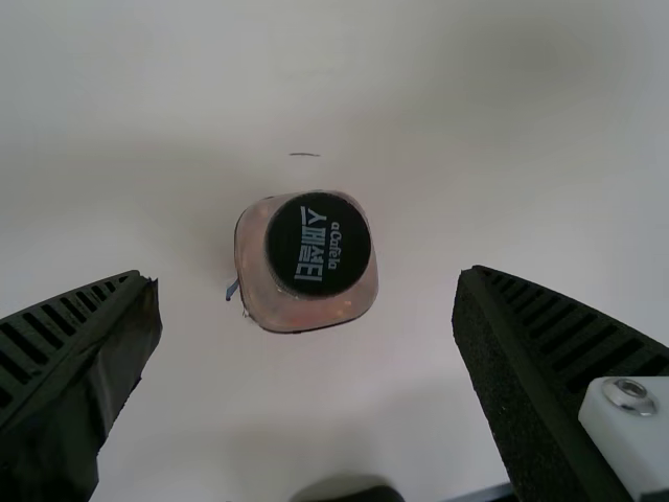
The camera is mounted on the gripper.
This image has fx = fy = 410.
1. Does the gap between the lens and the spot at pixel (130, 168) exceed 10 centimetres?
Yep.
2. Estimate how far from the lens the spot at pixel (360, 23) is. Answer in centimetres.
34.8 centimetres.
3. I need the actual distance from the spot at pixel (246, 335) to the spot at pixel (568, 62), not the on-screen one. Answer in centimetres.
37.6 centimetres.
4. closest to cam between the spot at pixel (59, 351) and the spot at pixel (246, 335)?
The spot at pixel (59, 351).
5. distance camera the spot at pixel (120, 462)
Answer in centimetres.
27.3 centimetres.
